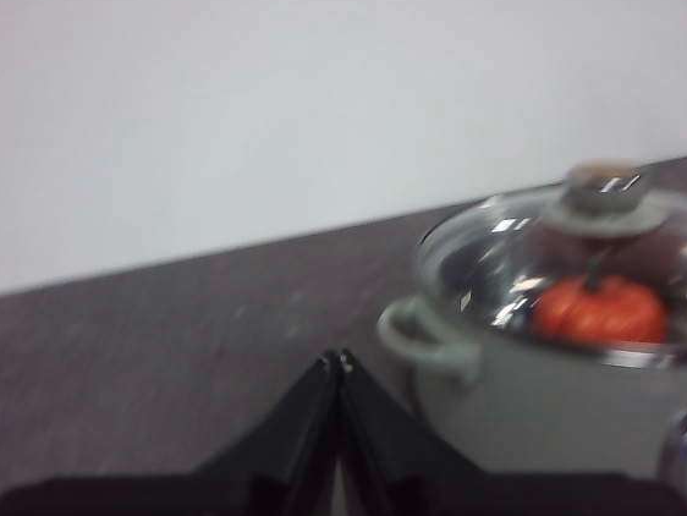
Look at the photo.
the surface at (465, 188) depth beyond the surface at (278, 357) ... 37.0 cm
the surface at (225, 7) depth beyond the surface at (265, 483) ... 63.0 cm
the surface at (576, 103) depth beyond the surface at (506, 281) ... 45.9 cm
depth at the surface at (518, 316) ... 44.8 cm
distance the surface at (278, 357) to the surface at (576, 103) ... 67.0 cm
